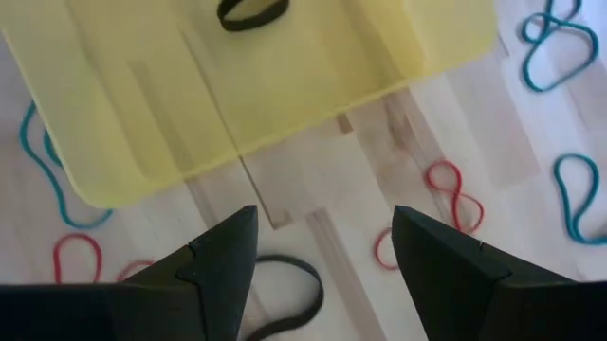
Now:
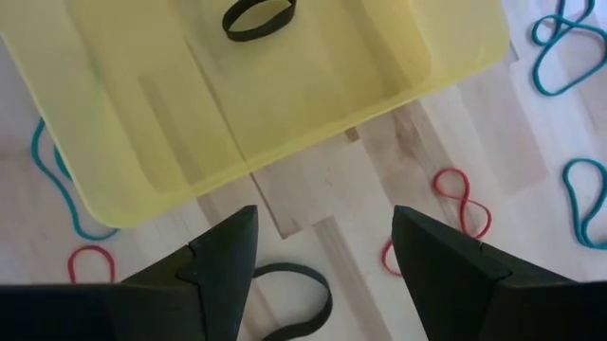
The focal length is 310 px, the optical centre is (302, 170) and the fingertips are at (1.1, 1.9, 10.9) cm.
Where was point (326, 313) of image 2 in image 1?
[317, 306]
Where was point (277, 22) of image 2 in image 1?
[273, 11]
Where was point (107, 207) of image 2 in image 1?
[95, 190]
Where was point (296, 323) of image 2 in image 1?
[287, 316]
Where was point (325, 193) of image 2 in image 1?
[318, 184]
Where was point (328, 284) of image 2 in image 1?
[319, 276]
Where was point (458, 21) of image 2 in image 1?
[449, 16]
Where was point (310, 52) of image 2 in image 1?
[305, 42]
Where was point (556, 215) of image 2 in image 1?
[548, 211]
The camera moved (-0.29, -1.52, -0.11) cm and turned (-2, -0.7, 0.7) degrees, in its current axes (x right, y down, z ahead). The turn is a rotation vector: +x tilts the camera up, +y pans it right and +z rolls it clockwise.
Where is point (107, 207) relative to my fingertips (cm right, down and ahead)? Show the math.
Match in image 1: (95, 190)
Lens distortion: small
With the camera's turn undone = (95, 190) rotated by (2, 0.7, -0.7) degrees = (101, 182)
Disparity in y = 182 - 207 = -25 px
Pixels from centre = 182 - 170 = 12 px
Depth = (focal length * move down - pixels from centre * move ahead) / disparity = (310 * (-1.52) - 12 * (-0.11)) / (-25) = (-471.2 - (-1.32)) / (-25) = -469.88 / (-25) = 18.8 cm
Right of the camera = (x - centre x) * depth / focal length = (107 - 302) * 18.8 / 310 = -11.8 cm
Down from the camera = (y - centre y) * depth / focal length = (207 - 170) * 18.8 / 310 = 2.2 cm
From the fingertips = (right, down, depth) - fingertips = (-11.8, 2.2, 18.8) - (1.1, 1.9, 10.9) = (-12.9, 0.3, 7.9) cm
Is that point where the fingertips would close? no
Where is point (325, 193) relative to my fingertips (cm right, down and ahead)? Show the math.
Match in image 1: (318, 184)
Lens distortion: small
With the camera's turn undone = (318, 184) rotated by (2, 0.7, -0.7) degrees = (322, 173)
Disparity in y = 173 - 193 = -20 px
Pixels from centre = 173 - 170 = 3 px
Depth = (focal length * move down - pixels from centre * move ahead) / disparity = (310 * (-1.52) - 3 * (-0.11)) / (-20) = (-471.2 - (-0.33)) / (-20) = -470.87 / (-20) = 23.5 cm
Right of the camera = (x - centre x) * depth / focal length = (325 - 302) * 23.5 / 310 = 1.7 cm
Down from the camera = (y - centre y) * depth / focal length = (193 - 170) * 23.5 / 310 = 1.7 cm
From the fingertips = (right, down, depth) - fingertips = (1.7, 1.7, 23.5) - (1.1, 1.9, 10.9) = (0.6, -0.2, 12.6) cm
Is that point where the fingertips would close? no
